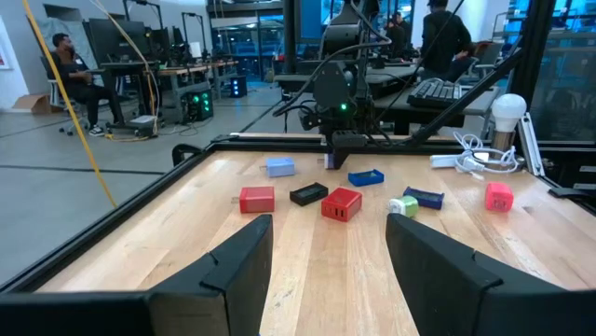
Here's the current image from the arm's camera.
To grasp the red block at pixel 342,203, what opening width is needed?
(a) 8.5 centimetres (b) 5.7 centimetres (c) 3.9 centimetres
b
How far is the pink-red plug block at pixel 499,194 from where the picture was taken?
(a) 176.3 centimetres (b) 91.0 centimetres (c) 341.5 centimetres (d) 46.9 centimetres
d
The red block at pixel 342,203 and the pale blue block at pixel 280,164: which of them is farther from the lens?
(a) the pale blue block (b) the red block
a
